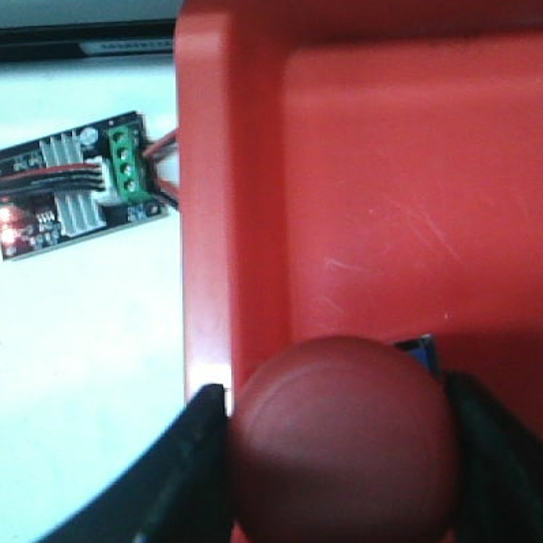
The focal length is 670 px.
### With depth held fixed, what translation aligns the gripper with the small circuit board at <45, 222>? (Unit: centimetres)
left: 8.9, up: 0.7

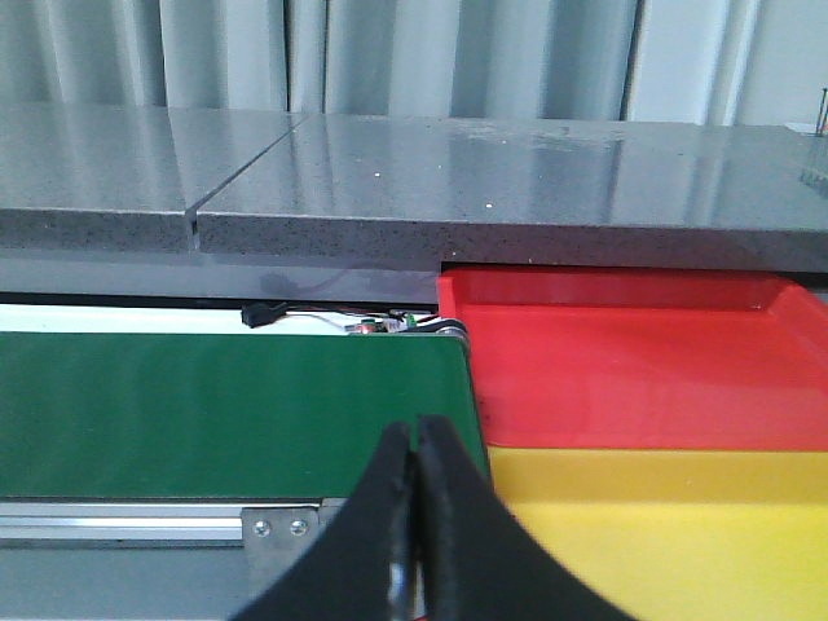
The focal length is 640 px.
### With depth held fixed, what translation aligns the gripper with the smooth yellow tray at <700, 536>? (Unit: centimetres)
right: 15.5, down: 17.7

